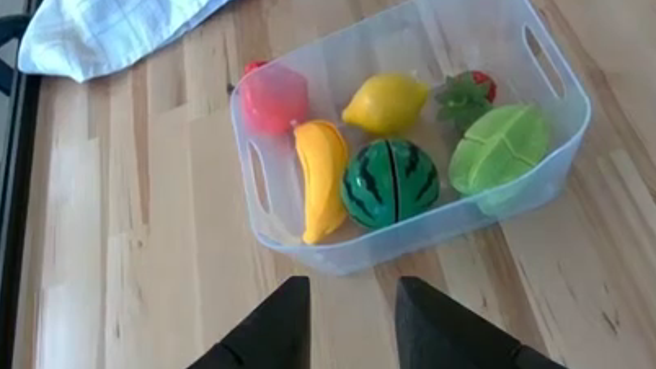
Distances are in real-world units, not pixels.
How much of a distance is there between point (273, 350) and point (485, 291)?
0.282 m

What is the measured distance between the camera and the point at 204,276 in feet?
1.320

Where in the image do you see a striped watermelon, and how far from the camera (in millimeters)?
(389,183), 329 millimeters

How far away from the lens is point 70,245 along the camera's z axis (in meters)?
0.463

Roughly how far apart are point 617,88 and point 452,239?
0.497ft

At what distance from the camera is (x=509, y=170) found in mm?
313

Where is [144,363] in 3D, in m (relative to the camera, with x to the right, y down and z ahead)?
(-0.137, 0.133, 0.383)

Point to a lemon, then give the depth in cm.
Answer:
(387, 103), 36.3 cm

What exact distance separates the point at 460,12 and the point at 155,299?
0.332 metres

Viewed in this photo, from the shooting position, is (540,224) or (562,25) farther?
(562,25)

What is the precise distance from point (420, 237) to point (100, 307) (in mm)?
267

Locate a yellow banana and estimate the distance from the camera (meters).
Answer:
(319, 183), 0.352 meters

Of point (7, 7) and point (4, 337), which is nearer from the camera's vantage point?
point (4, 337)

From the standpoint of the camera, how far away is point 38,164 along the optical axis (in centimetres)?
52.8

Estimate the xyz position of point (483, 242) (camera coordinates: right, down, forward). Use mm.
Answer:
(101, 38, 344)

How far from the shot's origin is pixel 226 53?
512mm

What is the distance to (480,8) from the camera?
16.86 inches

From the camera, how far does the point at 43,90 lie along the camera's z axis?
57.9cm

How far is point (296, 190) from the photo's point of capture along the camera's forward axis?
0.401 metres

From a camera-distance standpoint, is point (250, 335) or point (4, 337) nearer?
point (250, 335)
